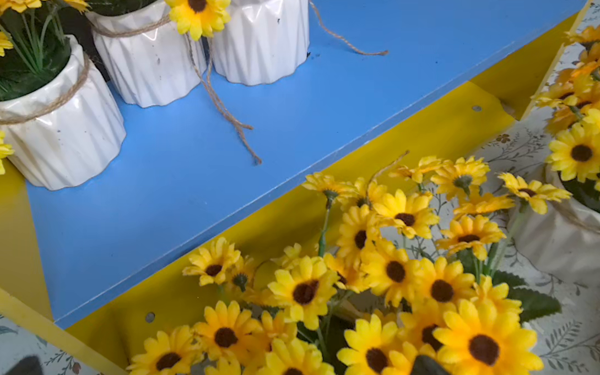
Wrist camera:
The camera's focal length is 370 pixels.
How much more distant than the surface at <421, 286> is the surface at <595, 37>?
93 millimetres
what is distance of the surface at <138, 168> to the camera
272 millimetres
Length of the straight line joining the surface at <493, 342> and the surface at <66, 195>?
277 millimetres
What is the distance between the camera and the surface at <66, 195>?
257 millimetres
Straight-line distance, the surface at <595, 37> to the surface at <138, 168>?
366 millimetres
